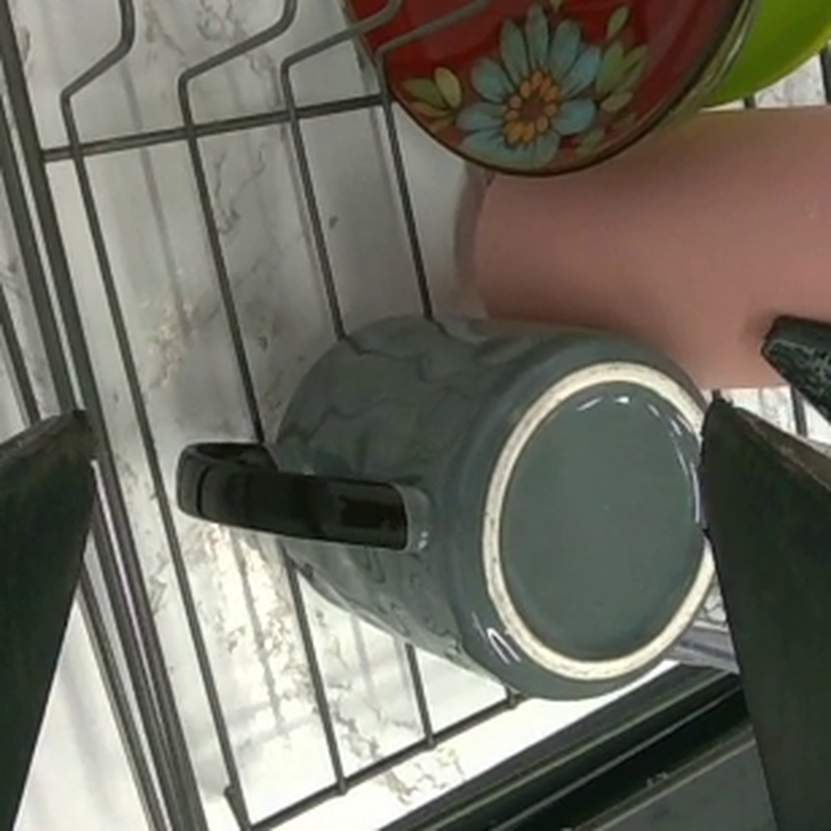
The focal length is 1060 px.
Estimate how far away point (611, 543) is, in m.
0.237
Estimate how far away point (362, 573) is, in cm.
24.8
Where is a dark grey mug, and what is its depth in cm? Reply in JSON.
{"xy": [530, 505], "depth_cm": 22.4}
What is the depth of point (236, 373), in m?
0.309
